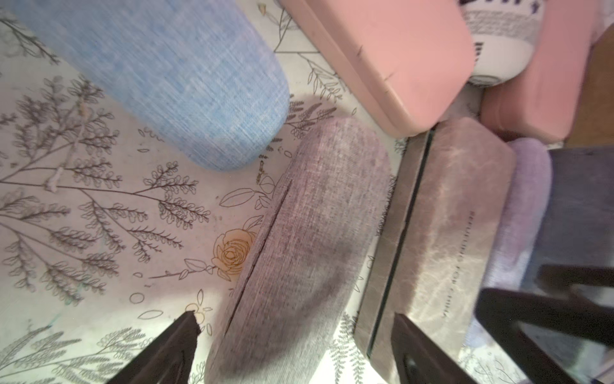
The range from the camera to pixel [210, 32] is 8 centimetres.
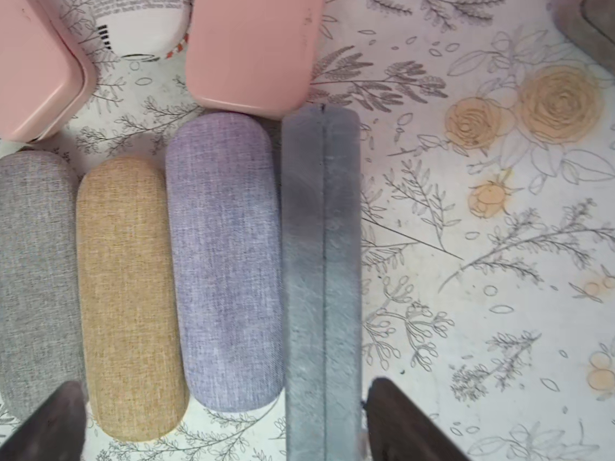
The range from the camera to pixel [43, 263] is 20 centimetres.
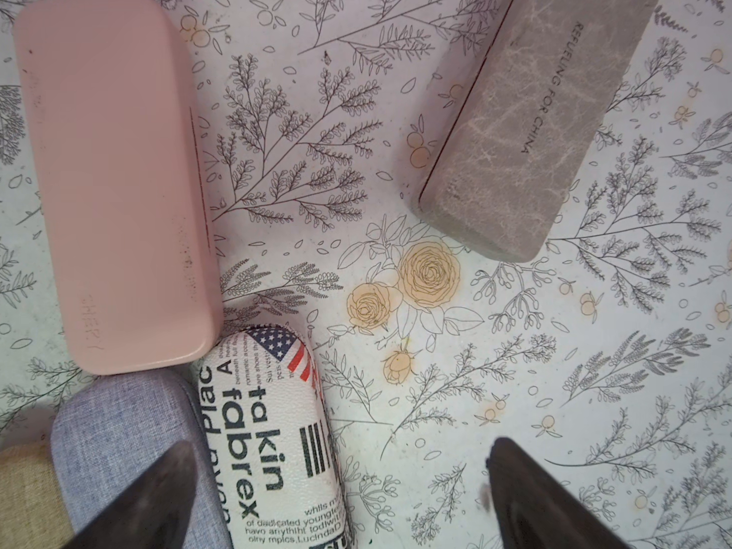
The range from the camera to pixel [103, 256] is 14 centimetres.
